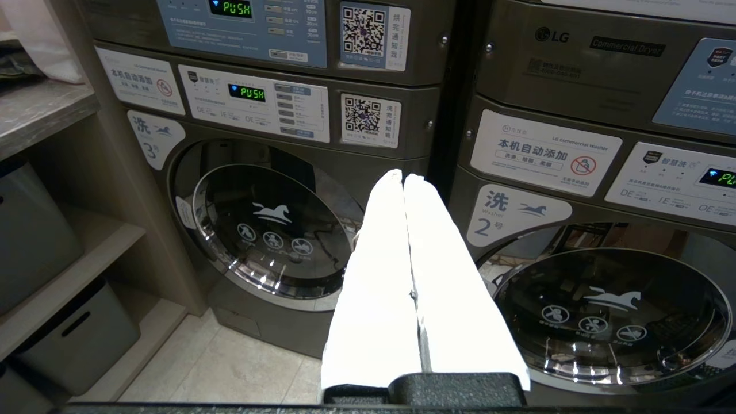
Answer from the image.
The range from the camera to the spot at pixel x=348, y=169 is 0.703 meters.
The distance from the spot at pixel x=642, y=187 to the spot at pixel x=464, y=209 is 0.267 meters.
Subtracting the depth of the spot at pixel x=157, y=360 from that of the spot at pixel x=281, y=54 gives -0.678 meters.
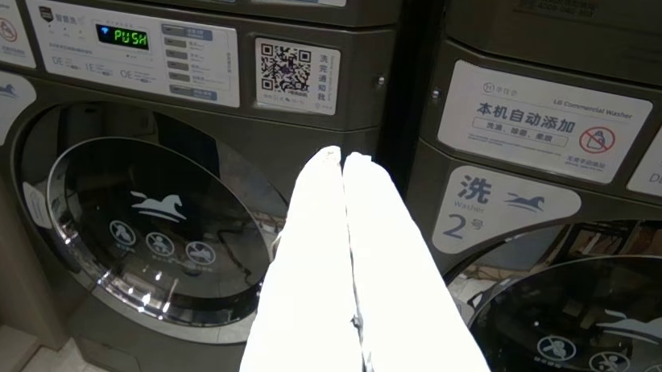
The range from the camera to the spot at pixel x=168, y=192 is 0.815 meters.
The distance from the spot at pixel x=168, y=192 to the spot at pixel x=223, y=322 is 0.304 meters.
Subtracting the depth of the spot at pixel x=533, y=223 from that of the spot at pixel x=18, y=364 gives 0.585 meters.
